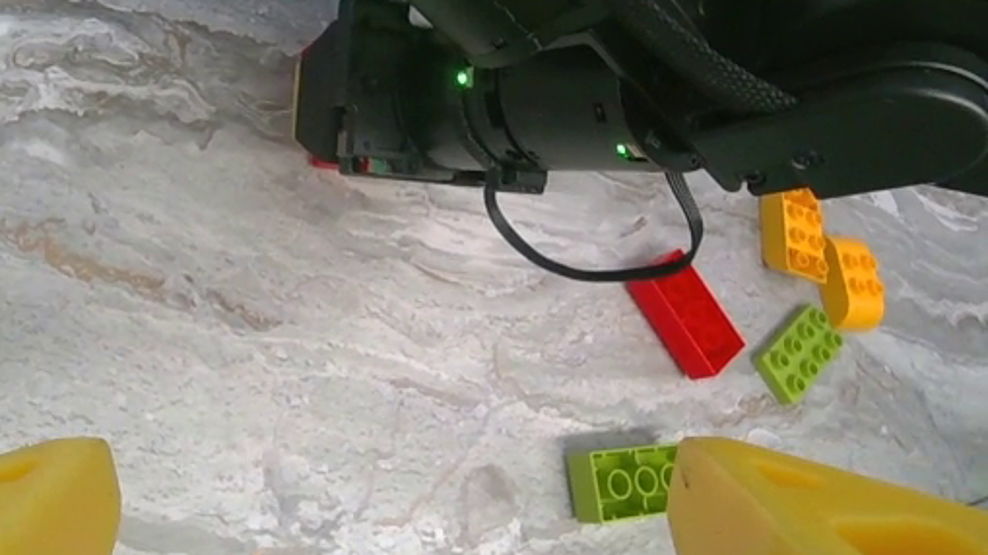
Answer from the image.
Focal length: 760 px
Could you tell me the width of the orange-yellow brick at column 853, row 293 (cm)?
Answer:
3.4
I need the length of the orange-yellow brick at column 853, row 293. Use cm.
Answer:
5.7
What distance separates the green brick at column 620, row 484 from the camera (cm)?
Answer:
35.9
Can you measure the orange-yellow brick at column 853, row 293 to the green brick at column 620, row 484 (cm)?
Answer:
22.2
